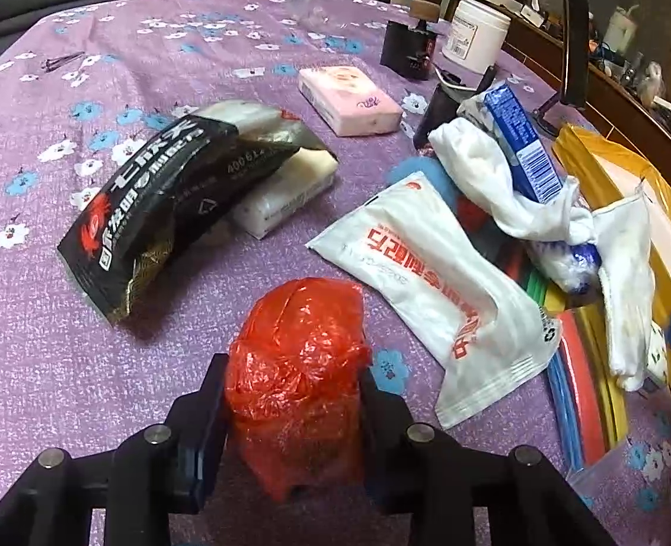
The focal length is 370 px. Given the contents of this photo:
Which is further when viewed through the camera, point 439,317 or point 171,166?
point 439,317

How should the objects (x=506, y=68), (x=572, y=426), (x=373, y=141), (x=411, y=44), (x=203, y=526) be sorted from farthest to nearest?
1. (x=506, y=68)
2. (x=411, y=44)
3. (x=373, y=141)
4. (x=572, y=426)
5. (x=203, y=526)

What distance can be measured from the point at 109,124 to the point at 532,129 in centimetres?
26.7

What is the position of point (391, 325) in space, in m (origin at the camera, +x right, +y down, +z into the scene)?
(0.026, 0.024, 0.165)

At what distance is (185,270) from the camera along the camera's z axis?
15.4 centimetres

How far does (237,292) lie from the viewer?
0.15m

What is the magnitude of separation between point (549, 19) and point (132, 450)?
1.54 meters

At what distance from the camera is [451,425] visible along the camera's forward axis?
14.1 centimetres

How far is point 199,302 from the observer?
5.77 inches

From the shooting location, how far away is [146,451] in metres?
0.07

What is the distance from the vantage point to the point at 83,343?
0.393 feet

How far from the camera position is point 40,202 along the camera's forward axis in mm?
152

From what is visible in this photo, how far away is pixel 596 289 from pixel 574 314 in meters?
0.03

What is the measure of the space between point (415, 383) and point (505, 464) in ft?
0.26

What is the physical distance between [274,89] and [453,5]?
60.30 inches

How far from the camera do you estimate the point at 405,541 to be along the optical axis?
10.7 centimetres

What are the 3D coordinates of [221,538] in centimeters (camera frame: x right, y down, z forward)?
(-3.5, 9.0, 9.4)

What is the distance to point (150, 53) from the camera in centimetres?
28.5

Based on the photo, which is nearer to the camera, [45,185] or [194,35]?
[45,185]

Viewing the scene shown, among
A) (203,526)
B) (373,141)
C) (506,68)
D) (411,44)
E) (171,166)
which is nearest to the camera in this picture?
(203,526)

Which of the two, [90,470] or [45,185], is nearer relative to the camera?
[90,470]

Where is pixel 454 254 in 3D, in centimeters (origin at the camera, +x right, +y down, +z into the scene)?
(5.4, -0.8, 15.8)

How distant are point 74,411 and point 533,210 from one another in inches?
8.92
